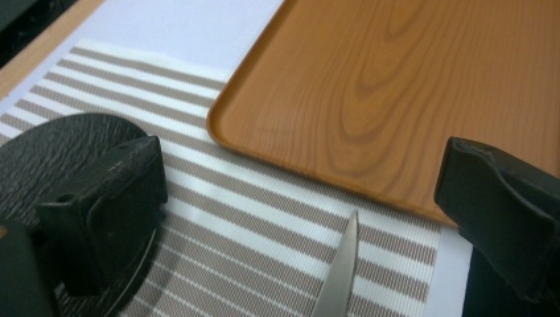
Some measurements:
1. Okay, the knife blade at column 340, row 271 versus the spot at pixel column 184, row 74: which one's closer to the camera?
The knife blade at column 340, row 271.
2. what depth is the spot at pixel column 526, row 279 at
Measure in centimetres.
6.3 cm.
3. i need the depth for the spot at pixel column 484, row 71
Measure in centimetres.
24.2 cm.
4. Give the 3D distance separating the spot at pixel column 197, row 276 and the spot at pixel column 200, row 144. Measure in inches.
4.4 in.
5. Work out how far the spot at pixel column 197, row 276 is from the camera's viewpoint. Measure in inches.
7.9 in.
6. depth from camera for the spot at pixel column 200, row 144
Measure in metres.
0.258 m.
